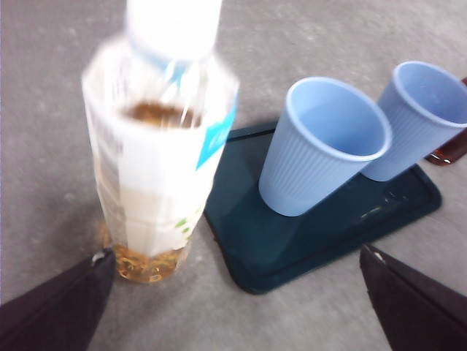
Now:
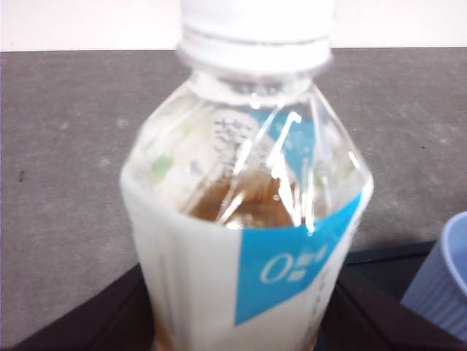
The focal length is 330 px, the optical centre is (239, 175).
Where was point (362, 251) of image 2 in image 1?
[243, 128]
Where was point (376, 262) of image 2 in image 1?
[254, 136]
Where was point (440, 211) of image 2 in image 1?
hidden
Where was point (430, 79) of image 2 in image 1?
out of view
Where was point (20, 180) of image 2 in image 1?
out of view
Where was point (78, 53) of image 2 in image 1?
out of view
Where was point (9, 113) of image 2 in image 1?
out of view
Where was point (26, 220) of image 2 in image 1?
out of view
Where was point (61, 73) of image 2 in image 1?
out of view
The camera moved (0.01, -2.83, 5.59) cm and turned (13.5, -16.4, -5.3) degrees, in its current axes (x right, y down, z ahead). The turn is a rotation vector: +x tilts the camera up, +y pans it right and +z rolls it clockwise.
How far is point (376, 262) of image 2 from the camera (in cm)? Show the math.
Same point in image 1: (254, 136)
Lens distortion: small
Without the rotation = (254, 136) rotated by (-13.5, 16.4, 5.3) degrees = (353, 221)
Parallax in y = 221 - 262 = -41 px
Pixels from centre = 221 - 175 = 46 px
Depth = (focal length * move down - pixels from centre * move ahead) / parallax = (330 * (-2.83) - 46 * 5.59) / (-41) = (-933.9 - 257.14) / (-41) = -1191.04 / (-41) = 29.0 cm
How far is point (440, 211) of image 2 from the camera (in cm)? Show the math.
Same point in image 1: hidden, so can't triangulate
Depth ≈ 35.0 cm
